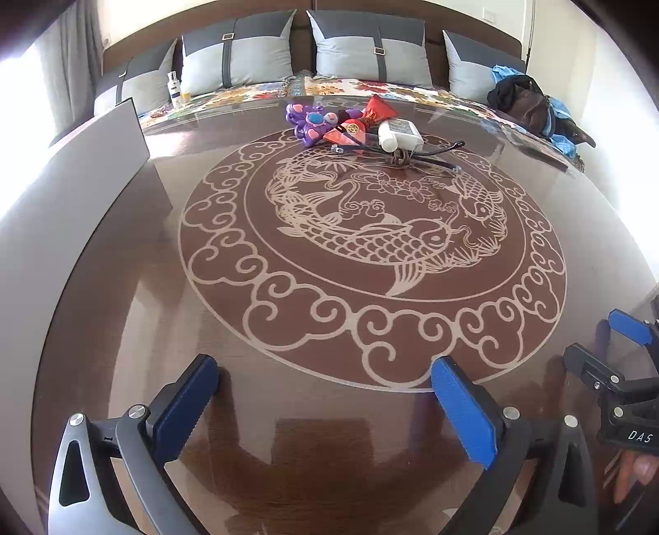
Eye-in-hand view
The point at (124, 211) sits 0.196 meters from the camera.
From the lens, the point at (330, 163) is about 0.224 meters away.
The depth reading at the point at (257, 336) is 0.125 meters.
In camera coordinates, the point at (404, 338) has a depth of 0.124 meters.
